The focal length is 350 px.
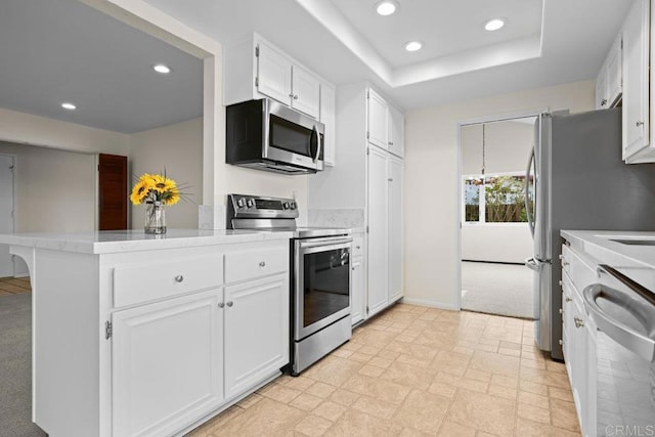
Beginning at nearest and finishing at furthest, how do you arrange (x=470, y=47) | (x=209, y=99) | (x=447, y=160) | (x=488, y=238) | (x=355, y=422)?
(x=355, y=422), (x=209, y=99), (x=470, y=47), (x=447, y=160), (x=488, y=238)

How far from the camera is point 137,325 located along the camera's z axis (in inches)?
53.7

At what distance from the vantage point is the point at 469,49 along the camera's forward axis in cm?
311

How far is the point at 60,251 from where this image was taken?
1400 millimetres

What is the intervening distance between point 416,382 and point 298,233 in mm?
1175

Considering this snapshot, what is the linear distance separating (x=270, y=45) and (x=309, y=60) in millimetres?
402

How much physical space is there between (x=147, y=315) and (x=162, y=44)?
2.50 metres

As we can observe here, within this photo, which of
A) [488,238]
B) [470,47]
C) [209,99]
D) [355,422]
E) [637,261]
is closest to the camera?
[637,261]

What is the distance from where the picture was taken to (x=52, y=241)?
53.8 inches

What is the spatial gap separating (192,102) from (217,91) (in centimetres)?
224

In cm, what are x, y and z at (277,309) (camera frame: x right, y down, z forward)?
(-30, 55, 213)

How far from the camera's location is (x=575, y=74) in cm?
312

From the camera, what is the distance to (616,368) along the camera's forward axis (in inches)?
31.8

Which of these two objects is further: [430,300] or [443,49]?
[430,300]

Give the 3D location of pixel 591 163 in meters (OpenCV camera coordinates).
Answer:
(1.78, -0.37, 2.38)

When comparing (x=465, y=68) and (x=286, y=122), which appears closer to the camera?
(x=286, y=122)

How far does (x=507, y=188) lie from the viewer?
775 cm

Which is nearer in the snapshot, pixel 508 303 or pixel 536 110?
pixel 536 110

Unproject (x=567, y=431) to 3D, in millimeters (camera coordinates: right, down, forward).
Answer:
(1139, 1011, 1671)

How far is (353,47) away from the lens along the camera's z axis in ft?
8.98

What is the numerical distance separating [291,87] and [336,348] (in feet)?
6.80

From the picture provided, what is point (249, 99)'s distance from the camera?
245cm

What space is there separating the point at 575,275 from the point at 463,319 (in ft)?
6.30
